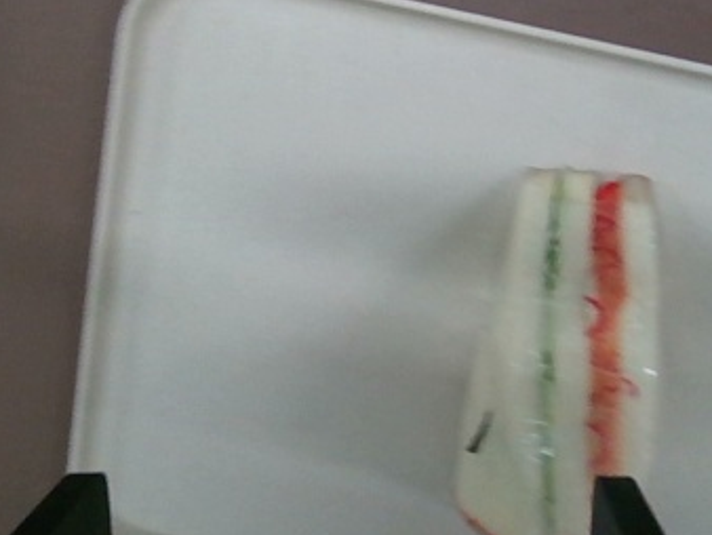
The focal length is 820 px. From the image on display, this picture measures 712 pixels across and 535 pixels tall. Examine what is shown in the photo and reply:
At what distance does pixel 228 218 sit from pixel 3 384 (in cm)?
12.9

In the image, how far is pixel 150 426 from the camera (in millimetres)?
364

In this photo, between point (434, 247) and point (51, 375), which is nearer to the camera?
point (434, 247)

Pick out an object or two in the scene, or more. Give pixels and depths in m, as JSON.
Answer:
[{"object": "cream tray", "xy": [287, 258], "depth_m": 0.335}, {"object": "sandwich", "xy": [569, 363], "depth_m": 0.258}]

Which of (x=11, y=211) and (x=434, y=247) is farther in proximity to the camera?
(x=11, y=211)

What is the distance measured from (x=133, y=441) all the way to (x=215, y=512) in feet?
0.157

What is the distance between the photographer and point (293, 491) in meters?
0.363

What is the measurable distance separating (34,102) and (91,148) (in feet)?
0.094

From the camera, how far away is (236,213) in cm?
33.3

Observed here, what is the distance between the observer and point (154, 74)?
32.2 centimetres

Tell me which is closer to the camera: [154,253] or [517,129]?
[517,129]

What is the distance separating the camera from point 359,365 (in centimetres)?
34.3

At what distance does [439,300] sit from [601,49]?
0.116 meters

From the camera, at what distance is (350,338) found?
1.117 feet

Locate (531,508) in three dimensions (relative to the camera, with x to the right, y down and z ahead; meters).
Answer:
(0.059, 0.080, 0.271)

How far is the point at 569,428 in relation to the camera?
261 mm

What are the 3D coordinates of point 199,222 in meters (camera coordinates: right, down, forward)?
(-0.063, -0.019, 0.336)

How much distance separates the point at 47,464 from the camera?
37.7 cm
